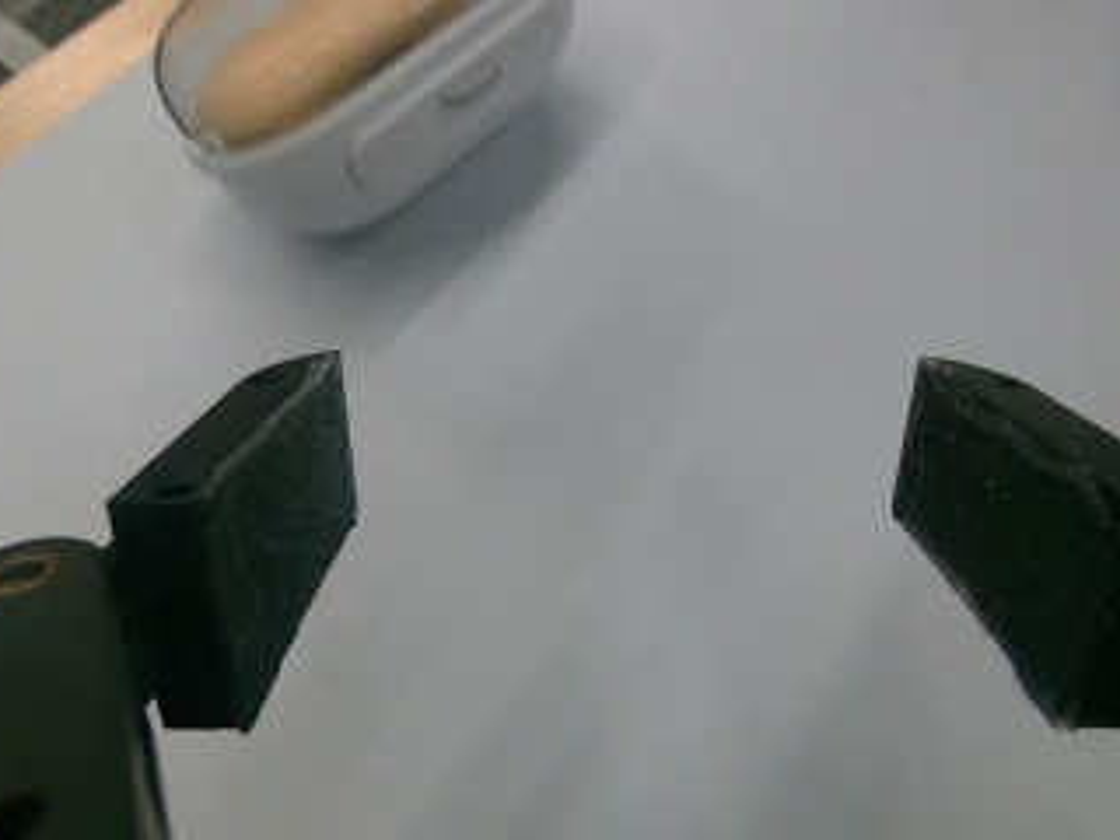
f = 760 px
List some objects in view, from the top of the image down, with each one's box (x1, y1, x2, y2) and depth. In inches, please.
white plastic container: [154, 0, 574, 234], 8.2 in
brown bread roll: [196, 0, 469, 147], 8.2 in

